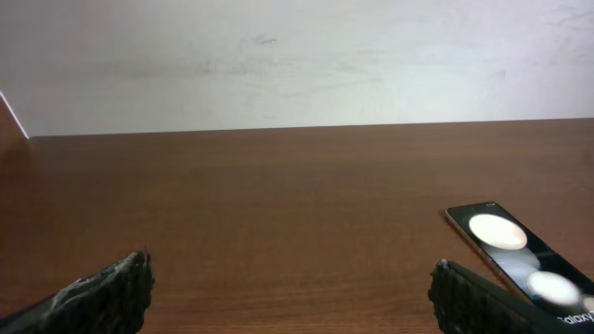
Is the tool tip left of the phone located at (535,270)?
yes
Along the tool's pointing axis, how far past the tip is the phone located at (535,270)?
Close to 0.145 metres.
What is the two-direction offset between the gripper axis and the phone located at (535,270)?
It's 0.230 metres to the right and 0.144 metres down.
